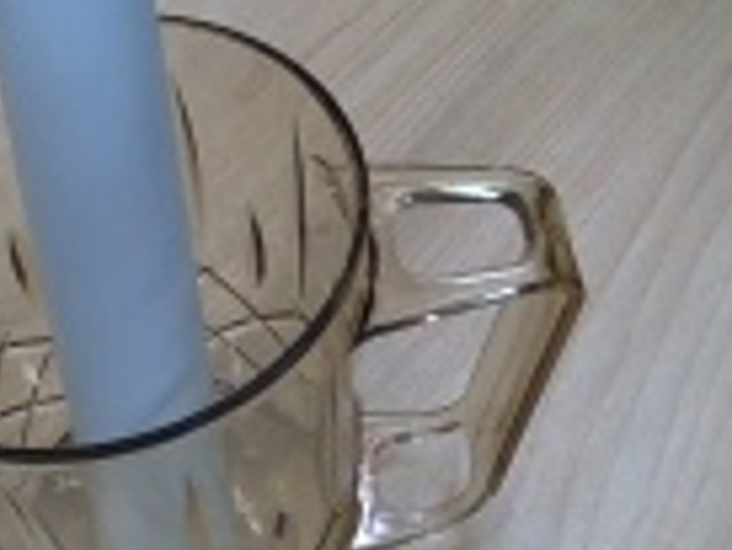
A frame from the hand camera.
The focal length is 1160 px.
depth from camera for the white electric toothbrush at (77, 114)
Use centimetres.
Its depth is about 15.7 cm.
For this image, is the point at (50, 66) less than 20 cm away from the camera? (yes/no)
Yes.
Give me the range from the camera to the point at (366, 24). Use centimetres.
It's about 32.4 cm away.
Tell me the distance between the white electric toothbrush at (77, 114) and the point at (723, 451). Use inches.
Somewhere around 6.0 in.
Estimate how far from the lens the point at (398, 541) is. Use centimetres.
Around 22.3 cm.
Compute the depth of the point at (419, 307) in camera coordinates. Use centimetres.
About 16.2 cm from the camera.
